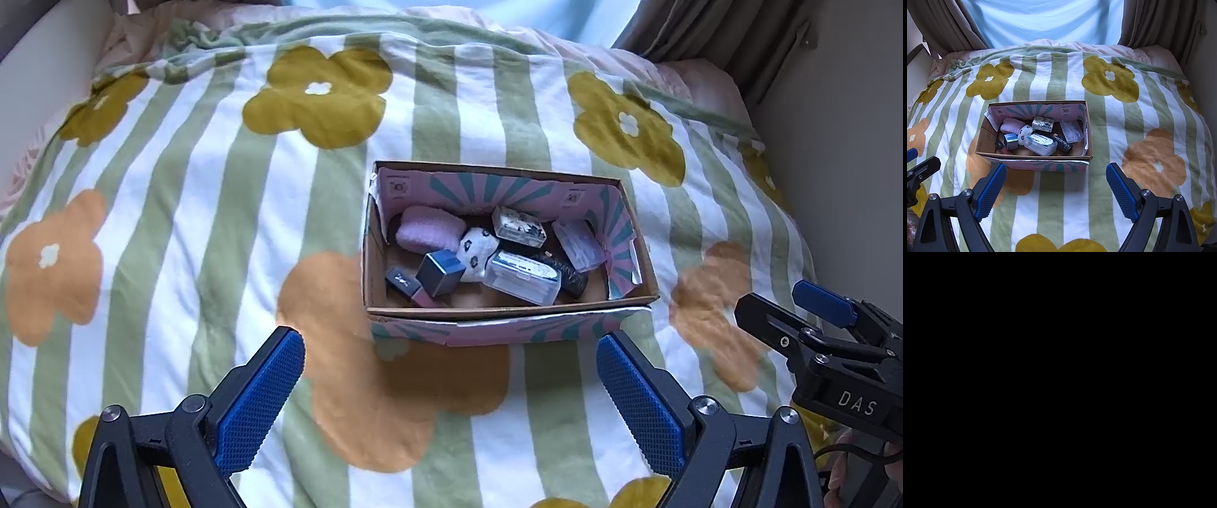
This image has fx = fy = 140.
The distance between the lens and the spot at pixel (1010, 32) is 78.3 centimeters.
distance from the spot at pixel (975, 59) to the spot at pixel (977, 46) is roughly 17.2 centimeters
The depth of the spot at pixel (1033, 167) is 35.8 centimeters.
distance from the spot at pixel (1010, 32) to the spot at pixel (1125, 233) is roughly 126.7 centimeters
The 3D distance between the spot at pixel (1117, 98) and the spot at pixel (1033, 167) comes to 37.0 centimeters.
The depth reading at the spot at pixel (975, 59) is 67.0 centimeters.
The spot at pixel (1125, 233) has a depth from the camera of 26.0 centimeters.
